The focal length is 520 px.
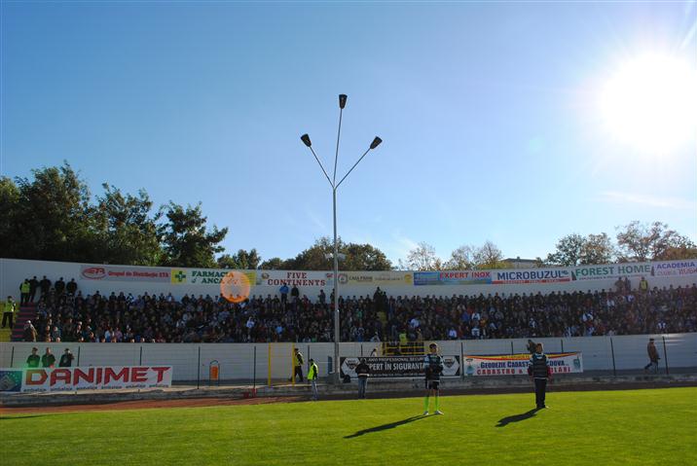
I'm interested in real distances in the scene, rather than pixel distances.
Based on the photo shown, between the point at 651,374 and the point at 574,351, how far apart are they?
14.3 feet

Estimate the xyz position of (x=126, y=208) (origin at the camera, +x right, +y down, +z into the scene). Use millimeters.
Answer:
(-23504, -2564, 54620)

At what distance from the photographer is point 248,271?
3710 centimetres

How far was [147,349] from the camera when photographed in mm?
28316

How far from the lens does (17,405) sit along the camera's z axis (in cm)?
2004

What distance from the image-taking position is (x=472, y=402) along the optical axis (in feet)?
55.2

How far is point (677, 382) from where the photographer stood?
25179 mm

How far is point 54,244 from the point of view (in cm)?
4499

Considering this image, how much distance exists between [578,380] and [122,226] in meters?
44.9

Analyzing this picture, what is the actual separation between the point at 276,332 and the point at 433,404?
17.9 meters

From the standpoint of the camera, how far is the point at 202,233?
194 feet

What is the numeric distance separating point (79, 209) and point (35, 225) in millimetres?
5200

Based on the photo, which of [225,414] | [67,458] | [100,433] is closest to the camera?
[67,458]

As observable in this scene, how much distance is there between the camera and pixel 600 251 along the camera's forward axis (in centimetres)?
7808

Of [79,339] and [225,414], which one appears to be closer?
[225,414]

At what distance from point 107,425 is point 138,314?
65.4ft

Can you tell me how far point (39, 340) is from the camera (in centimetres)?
2773

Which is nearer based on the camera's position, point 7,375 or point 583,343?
point 7,375

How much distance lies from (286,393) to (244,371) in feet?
22.2

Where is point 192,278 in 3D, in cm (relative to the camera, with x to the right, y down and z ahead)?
(-1089, 319, 3601)

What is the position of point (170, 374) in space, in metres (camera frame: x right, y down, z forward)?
(-8.25, 6.56, 23.99)

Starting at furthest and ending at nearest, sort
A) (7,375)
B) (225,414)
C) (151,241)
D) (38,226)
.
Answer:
(151,241)
(38,226)
(7,375)
(225,414)

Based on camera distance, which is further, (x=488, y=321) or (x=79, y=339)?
(x=488, y=321)
